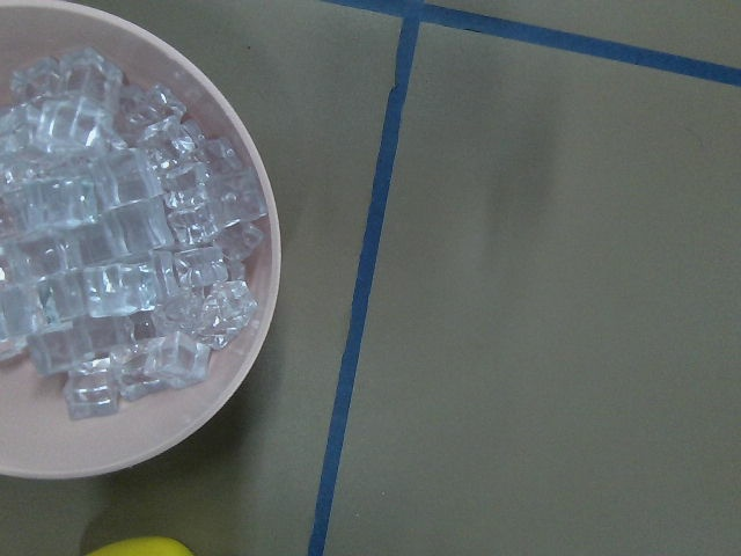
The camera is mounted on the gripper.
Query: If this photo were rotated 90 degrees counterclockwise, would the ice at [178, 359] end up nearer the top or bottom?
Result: bottom
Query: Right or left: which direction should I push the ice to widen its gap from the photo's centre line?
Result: left
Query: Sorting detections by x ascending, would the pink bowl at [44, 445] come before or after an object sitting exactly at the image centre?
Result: before
